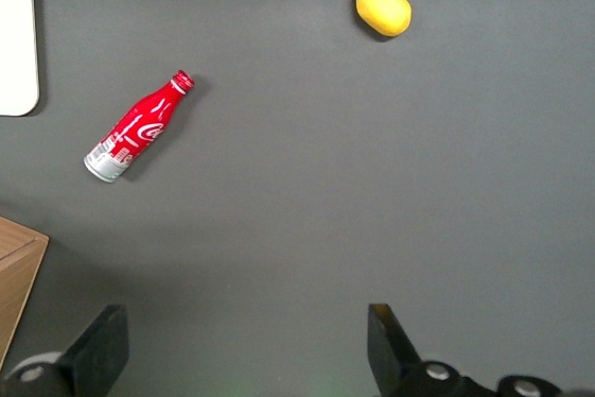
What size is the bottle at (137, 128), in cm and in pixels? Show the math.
Physical size ≈ 19.6 cm
Opposite edges: (94, 175), (188, 75)
Apparent size = √((188 − 94)² + (175 − 75)²) = 137 px
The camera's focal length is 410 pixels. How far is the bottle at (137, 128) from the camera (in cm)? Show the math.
Distance = focal length × physical size / apparent size = 410 × 19.6 / 137 = 58.7 cm
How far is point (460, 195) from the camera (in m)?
0.621
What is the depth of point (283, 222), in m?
0.624
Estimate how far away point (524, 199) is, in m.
0.622
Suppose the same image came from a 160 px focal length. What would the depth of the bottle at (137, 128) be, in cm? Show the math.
Distance = focal length × physical size / apparent size = 160 × 19.6 / 137 = 22.9 cm
